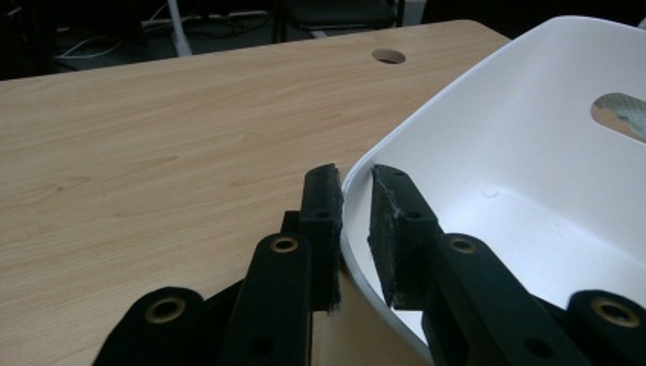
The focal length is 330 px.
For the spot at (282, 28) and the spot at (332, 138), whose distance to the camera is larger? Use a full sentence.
Comparing the spot at (332, 138) and the spot at (282, 28), the more distant object is the spot at (282, 28).
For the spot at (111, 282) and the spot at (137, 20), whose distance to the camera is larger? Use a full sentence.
Comparing the spot at (137, 20) and the spot at (111, 282), the more distant object is the spot at (137, 20).
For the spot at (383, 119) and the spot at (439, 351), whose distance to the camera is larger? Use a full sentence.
Comparing the spot at (439, 351) and the spot at (383, 119), the more distant object is the spot at (383, 119).
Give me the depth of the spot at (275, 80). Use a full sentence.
The camera depth at the spot at (275, 80) is 0.414 m.
